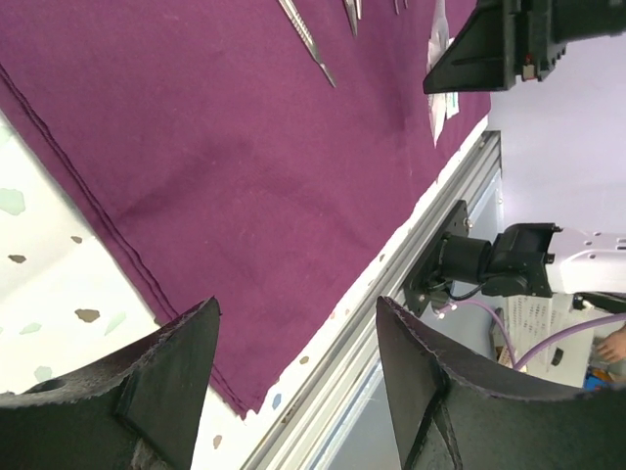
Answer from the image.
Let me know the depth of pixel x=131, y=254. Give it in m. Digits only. 0.208
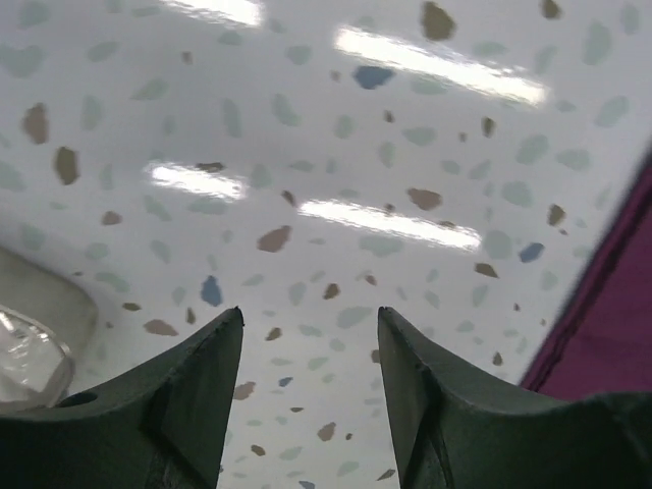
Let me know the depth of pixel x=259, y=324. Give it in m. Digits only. 0.256
